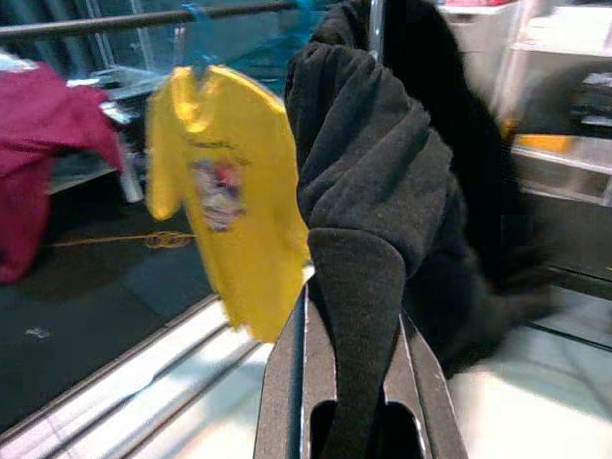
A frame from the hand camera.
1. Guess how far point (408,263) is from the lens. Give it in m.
The camera is 0.098 m from point (408,263).
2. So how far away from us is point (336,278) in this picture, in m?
Estimated at 0.083 m.
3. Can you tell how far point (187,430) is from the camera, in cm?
Looks like 89.8 cm.
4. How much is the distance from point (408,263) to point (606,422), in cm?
They're about 117.0 cm apart.
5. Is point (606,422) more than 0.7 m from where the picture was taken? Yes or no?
yes
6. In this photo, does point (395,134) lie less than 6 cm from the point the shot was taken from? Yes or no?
no
